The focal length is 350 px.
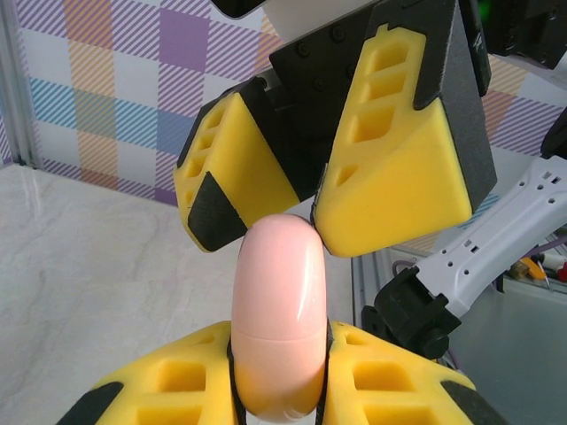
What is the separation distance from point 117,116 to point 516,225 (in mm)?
699

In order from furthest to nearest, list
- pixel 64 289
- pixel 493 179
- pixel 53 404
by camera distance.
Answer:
pixel 64 289 > pixel 53 404 > pixel 493 179

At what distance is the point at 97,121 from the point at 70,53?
13.0 cm

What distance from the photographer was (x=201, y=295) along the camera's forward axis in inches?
20.38

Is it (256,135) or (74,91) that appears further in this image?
(74,91)

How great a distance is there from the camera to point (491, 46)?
0.19m

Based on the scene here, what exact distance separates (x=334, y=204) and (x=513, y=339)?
663 millimetres

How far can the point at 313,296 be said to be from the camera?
67mm

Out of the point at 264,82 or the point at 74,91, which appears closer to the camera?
the point at 264,82

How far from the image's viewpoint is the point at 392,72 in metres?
0.09

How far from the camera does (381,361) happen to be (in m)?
0.07

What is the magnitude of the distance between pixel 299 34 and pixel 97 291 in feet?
1.52

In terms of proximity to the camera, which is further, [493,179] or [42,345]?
[42,345]

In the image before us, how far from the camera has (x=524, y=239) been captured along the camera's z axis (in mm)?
355

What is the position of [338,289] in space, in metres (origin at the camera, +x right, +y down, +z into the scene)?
(0.102, 0.129, 0.590)

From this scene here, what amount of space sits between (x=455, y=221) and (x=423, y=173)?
1.7 centimetres

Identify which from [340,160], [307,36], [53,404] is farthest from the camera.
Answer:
[53,404]

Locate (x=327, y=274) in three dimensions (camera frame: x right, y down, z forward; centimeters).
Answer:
(8.7, 10.7, 61.9)

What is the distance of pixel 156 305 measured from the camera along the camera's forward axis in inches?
19.02

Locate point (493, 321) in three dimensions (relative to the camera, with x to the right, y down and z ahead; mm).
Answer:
(376, 190, 604)

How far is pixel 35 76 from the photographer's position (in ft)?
2.24

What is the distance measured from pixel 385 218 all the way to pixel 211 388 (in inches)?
2.06

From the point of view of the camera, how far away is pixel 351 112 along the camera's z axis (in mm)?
91
